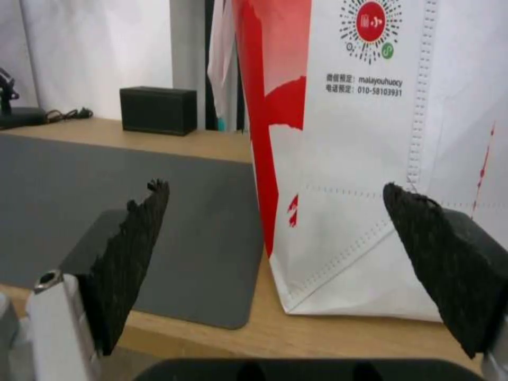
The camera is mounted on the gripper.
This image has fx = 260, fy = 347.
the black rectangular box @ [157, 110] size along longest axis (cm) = 22.5
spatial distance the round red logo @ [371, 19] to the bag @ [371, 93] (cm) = 4.0
